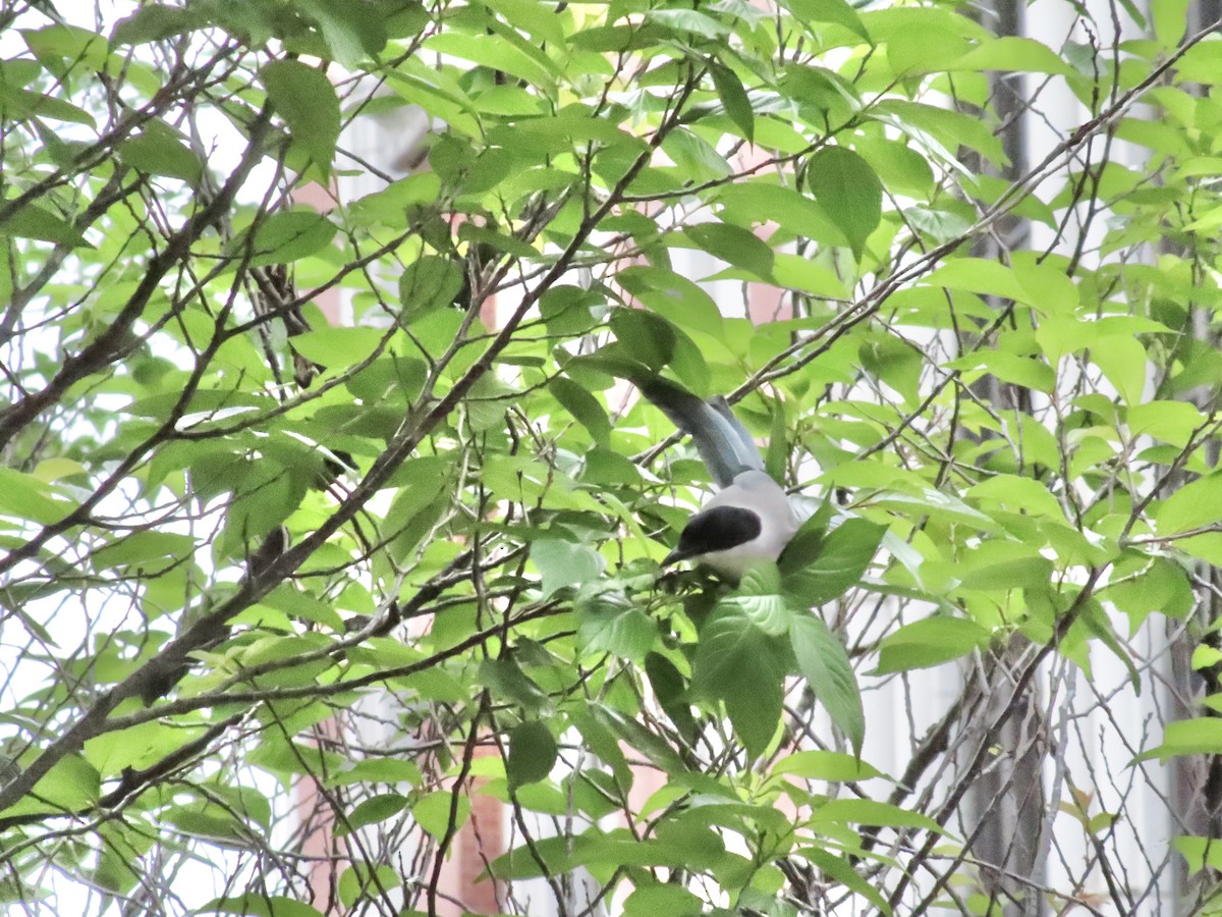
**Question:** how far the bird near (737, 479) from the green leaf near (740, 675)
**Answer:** 16.9 centimetres.

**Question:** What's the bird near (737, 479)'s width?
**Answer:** 7.4 centimetres.

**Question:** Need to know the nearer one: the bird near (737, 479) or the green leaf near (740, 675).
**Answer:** The green leaf.

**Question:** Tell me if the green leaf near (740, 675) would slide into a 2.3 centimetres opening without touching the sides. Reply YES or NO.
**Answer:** NO.

